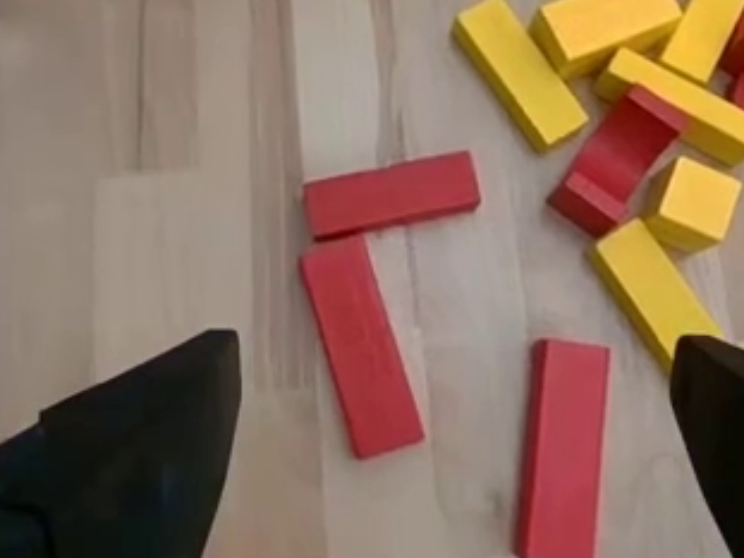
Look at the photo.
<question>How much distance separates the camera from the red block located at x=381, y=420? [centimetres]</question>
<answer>Roughly 31.9 centimetres.</answer>
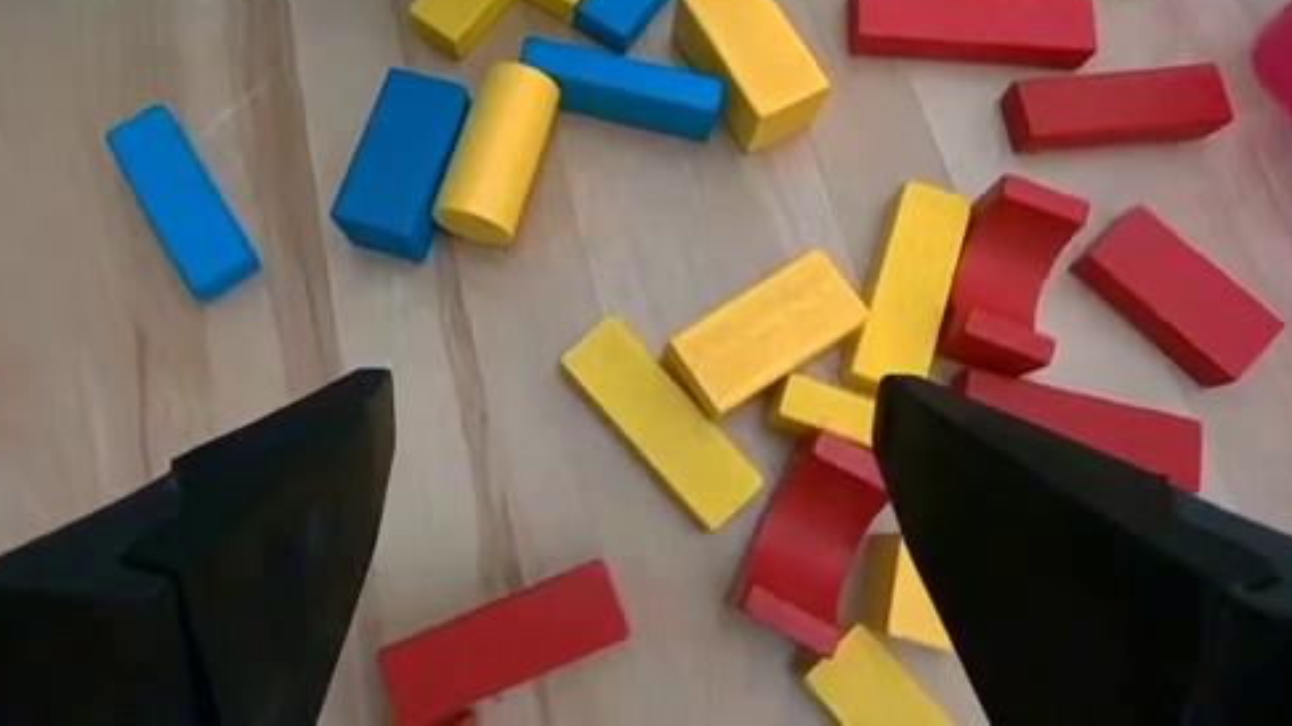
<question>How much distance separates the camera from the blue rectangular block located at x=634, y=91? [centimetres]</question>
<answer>Roughly 31.4 centimetres.</answer>
